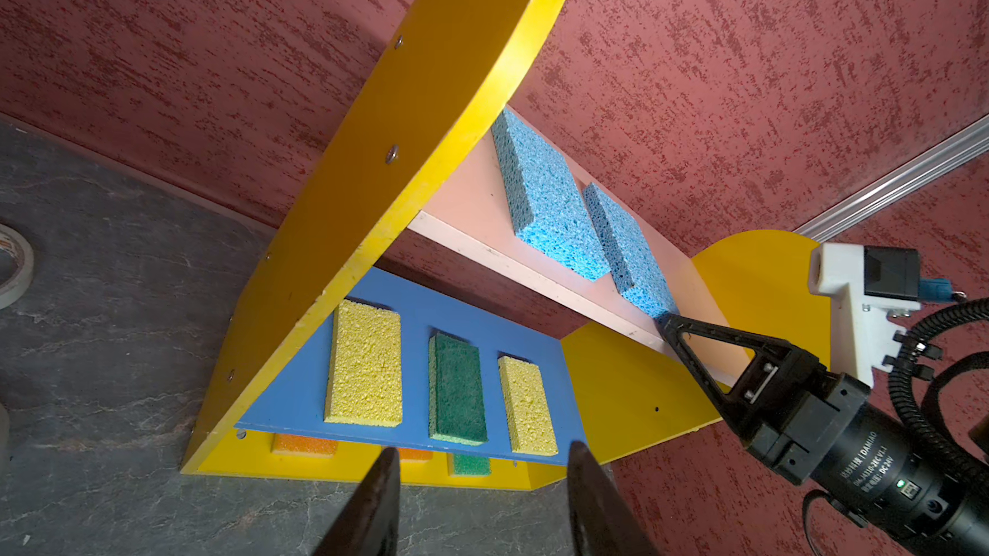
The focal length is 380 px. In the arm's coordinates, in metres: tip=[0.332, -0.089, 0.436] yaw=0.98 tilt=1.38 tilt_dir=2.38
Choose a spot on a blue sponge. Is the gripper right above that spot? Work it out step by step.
Blue sponge: at (635, 268)
Going straight down, the gripper lands: below the image
Gap right in the image ≈ 0.163 m
Gap up in the image ≈ 0.175 m
Image right, in the arm's axes = (cos(yaw), sin(yaw)) = (cos(0.98), sin(0.98)) = (0.557, 0.830)
Image up, in the arm's axes = (-sin(yaw), cos(yaw)) = (-0.830, 0.557)
Move = gap right × image right + gap up × image up = 0.163 × (0.557, 0.830) + 0.175 × (-0.830, 0.557) = (-0.054, 0.233) m
New position = tip + move = (0.332, -0.089) + (-0.054, 0.233) = (0.278, 0.144) m
Distance to move = √((-0.054)² + 0.233²) = 0.239 m
Lined up (within 0.02 m)? 0.239 ≥ 0.02, so no
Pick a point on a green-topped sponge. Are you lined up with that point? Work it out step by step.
Green-topped sponge: at (456, 394)
Going straight down, the gripper lands: below the image
Gap right in the image ≈ 0.183 m
Gap up in the image ≈ 0.194 m
Image right, in the arm's axes = (cos(yaw), sin(yaw)) = (cos(0.98), sin(0.98)) = (0.557, 0.830)
Image up, in the arm's axes = (-sin(yaw), cos(yaw)) = (-0.830, 0.557)
Move = gap right × image right + gap up × image up = 0.183 × (0.557, 0.830) + 0.194 × (-0.830, 0.557) = (-0.059, 0.260) m
New position = tip + move = (0.332, -0.089) + (-0.059, 0.260) = (0.273, 0.171) m
Distance to move = √((-0.059)² + 0.260²) = 0.267 m
Lined up (within 0.02 m)? 0.267 ≥ 0.02, so no
